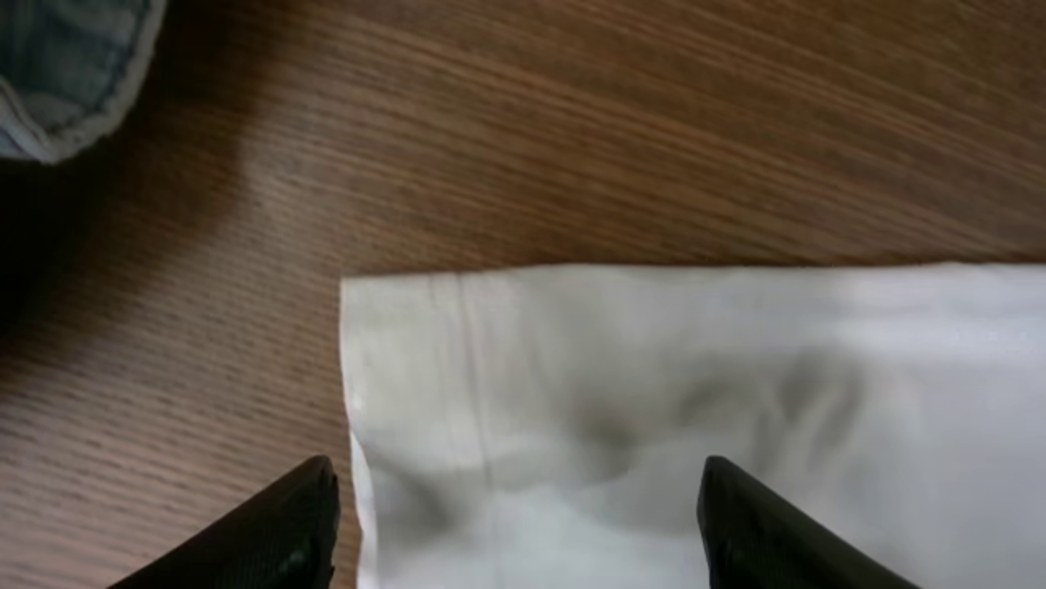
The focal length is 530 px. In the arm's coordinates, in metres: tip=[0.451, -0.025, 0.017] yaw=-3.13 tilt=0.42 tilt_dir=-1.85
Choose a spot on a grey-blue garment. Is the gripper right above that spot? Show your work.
Grey-blue garment: pixel (74, 41)
Going straight down, the gripper lands at: (504, 434)
Offset right in the image ≈ -0.075 m
Offset up in the image ≈ 0.076 m
Image right, in the arm's axes = (cos(yaw), sin(yaw)) = (cos(-3.13), sin(-3.13)) = (-1.000, -0.012)
Image up, in the arm's axes = (-sin(yaw), cos(yaw)) = (0.012, -1.000)
Move = offset right * image right + offset up * image up = -0.075 * (-1.000, -0.012) + 0.076 * (0.012, -1.000) = (0.076, -0.075) m
Goal = tip + move = (0.451, -0.025) + (0.076, -0.075) = (0.527, -0.100) m
Distance to move = sqrt(0.076^2 + (-0.075)^2) = 0.107 m
Lined up (within 0.02 m)? 0.107 >= 0.02, so no
